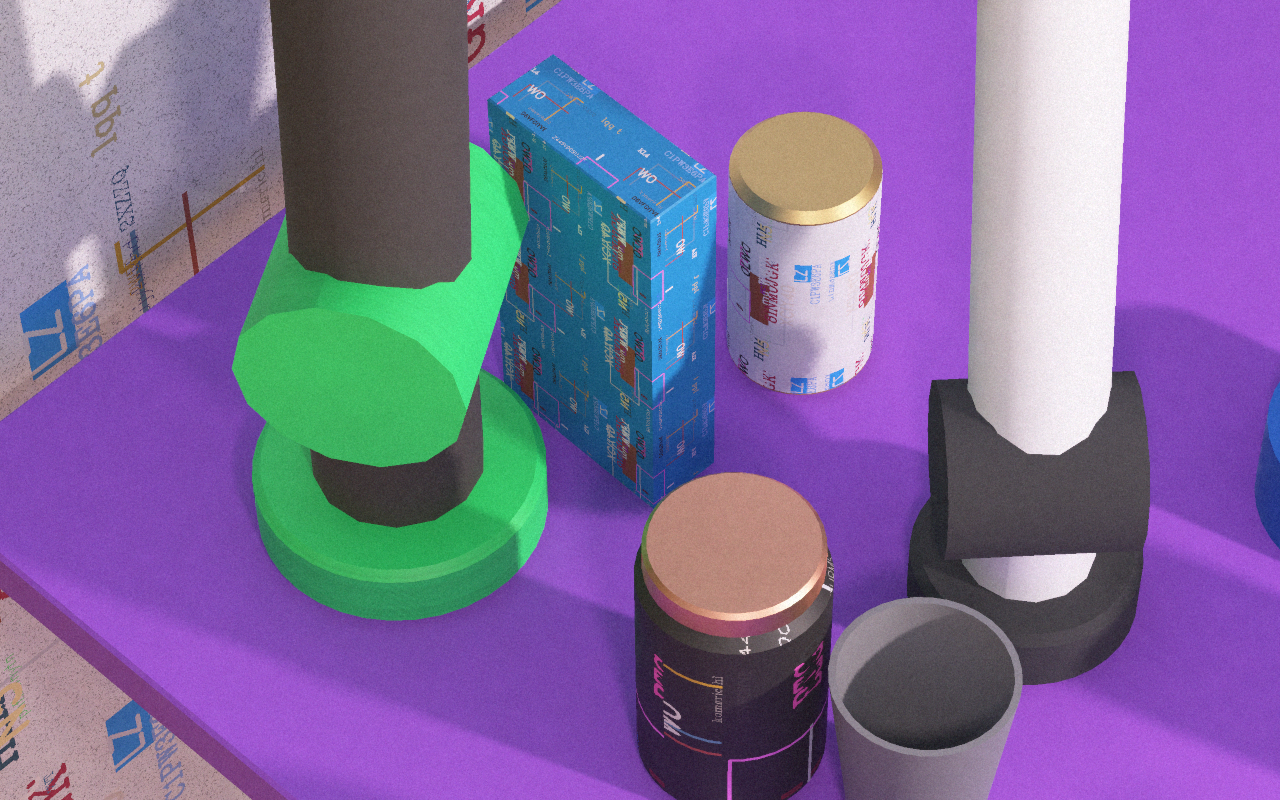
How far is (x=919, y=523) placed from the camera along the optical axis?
1608mm

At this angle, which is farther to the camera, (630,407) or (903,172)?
(903,172)

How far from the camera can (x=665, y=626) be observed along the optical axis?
146.9 centimetres

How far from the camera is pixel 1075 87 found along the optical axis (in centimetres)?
142.9

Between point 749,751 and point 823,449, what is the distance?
20.5 cm

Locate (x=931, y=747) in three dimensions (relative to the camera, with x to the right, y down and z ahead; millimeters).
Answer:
(120, 143, 1556)

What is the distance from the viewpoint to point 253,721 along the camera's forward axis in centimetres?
158.7

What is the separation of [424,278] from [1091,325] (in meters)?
0.26

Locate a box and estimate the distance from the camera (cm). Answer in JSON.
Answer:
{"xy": [609, 280], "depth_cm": 156.5}

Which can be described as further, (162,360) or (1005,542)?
(162,360)

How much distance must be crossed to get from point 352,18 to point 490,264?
184mm

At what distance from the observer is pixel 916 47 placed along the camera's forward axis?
1833mm

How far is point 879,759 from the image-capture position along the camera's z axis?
4.806ft

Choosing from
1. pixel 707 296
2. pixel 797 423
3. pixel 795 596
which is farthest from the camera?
pixel 797 423

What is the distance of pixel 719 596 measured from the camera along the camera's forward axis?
4.772 ft

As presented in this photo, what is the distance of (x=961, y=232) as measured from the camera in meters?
1.76

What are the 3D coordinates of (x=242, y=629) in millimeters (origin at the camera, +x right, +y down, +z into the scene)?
(-170, 98, 1617)

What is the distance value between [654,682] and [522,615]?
0.431 ft

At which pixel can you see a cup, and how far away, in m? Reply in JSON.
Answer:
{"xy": [922, 701], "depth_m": 1.538}
